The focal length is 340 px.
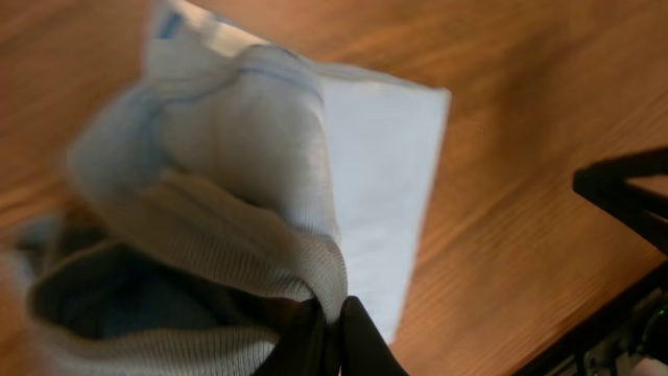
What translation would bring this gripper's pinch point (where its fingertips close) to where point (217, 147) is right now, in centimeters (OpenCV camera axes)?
(-6.1, -5.5, 8.3)

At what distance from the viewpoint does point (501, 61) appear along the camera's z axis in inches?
10.76

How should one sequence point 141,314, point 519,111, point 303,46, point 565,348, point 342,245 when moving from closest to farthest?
point 141,314, point 303,46, point 342,245, point 519,111, point 565,348

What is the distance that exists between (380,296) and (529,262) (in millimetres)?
167

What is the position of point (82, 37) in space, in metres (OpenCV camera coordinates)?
(-0.138, -0.083, 0.183)

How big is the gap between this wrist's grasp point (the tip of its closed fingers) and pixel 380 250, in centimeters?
17.5

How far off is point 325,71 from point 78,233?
0.169 m

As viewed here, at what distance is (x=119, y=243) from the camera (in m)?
0.175

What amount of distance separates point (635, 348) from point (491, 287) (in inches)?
7.19

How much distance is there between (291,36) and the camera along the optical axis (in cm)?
21.8

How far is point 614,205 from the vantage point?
0.678 feet

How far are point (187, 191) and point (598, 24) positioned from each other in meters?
0.364

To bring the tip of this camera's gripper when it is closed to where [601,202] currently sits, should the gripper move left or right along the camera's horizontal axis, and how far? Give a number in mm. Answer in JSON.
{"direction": "right", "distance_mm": 169}

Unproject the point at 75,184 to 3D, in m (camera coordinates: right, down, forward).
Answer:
(-0.139, -0.002, 0.180)

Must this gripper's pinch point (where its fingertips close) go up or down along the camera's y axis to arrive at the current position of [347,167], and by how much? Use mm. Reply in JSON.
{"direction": "up", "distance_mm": 49}

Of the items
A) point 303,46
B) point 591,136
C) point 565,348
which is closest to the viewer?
point 303,46

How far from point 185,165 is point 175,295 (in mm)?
68

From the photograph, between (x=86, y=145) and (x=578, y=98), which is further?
(x=578, y=98)

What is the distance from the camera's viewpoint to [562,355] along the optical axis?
1.192ft

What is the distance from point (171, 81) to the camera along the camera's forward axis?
181mm

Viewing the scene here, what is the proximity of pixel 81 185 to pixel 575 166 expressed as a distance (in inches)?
15.65

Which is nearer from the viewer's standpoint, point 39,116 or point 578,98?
point 39,116

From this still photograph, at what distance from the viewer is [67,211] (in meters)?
0.183

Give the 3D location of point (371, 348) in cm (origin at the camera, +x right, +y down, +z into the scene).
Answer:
(0.7, 3.0, 6.3)

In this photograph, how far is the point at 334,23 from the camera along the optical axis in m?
0.225

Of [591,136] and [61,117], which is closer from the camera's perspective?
[61,117]

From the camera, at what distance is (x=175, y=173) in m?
0.176
